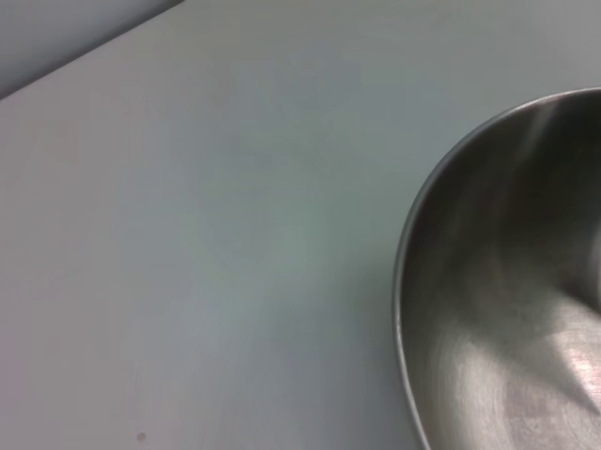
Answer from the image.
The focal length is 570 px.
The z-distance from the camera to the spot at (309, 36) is 36.9 cm.
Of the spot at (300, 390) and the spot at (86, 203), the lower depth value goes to the spot at (300, 390).
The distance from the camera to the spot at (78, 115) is 32.2 cm.
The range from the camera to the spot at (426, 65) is 36.0 cm.
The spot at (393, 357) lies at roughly 26.0 cm from the camera.
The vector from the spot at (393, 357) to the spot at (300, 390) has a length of 4.5 cm.
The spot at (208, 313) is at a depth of 26.6 cm.
